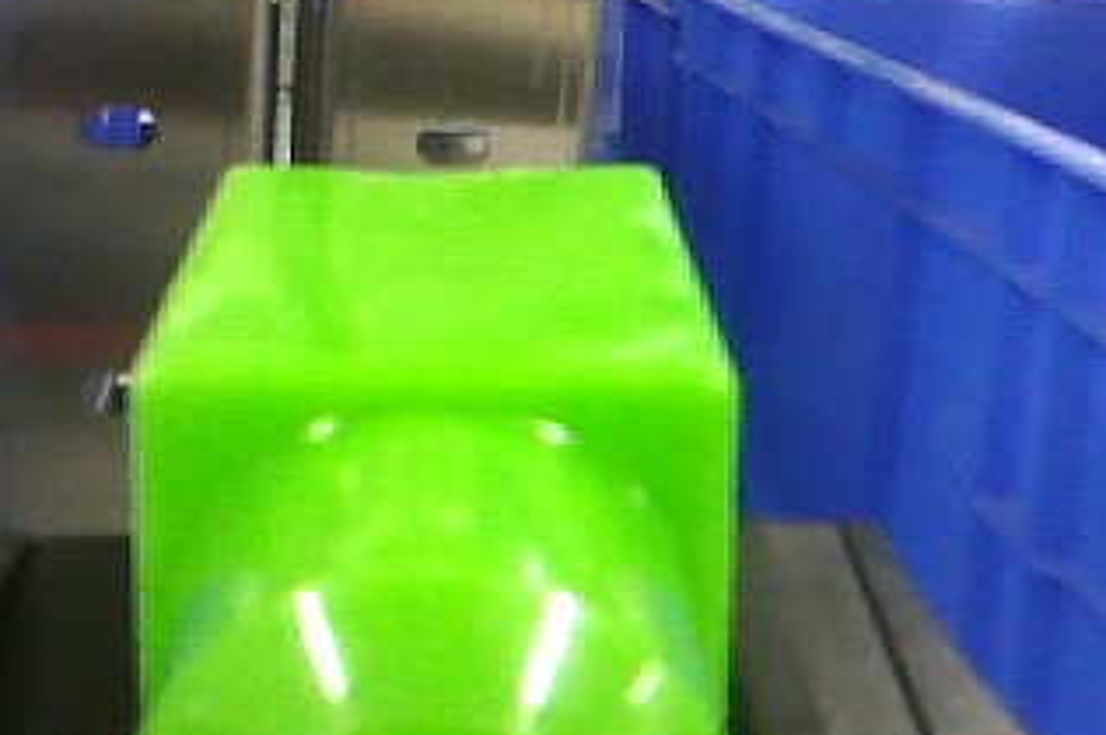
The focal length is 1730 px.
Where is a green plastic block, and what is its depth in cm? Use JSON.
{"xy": [428, 400], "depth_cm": 8.9}
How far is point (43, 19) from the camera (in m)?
0.276
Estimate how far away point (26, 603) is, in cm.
10.1
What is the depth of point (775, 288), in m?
0.502
